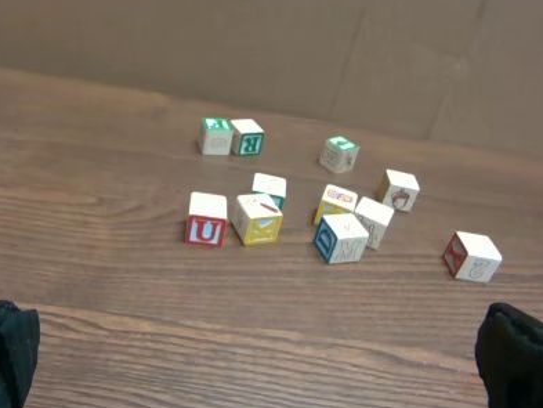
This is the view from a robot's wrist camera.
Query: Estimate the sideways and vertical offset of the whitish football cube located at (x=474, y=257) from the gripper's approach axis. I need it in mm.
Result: It's 195 mm right and 158 mm down in the gripper's frame.
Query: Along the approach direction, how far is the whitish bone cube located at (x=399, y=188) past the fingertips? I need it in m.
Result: It's 0.322 m.
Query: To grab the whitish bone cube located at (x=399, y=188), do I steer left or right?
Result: Going by the photo, right.
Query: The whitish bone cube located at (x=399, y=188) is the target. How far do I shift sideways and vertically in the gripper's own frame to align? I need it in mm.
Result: The sideways and vertical offset from the gripper's axis to the whitish bone cube located at (x=399, y=188) is 159 mm right and 143 mm down.
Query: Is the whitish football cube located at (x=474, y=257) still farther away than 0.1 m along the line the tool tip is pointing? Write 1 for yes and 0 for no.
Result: 1
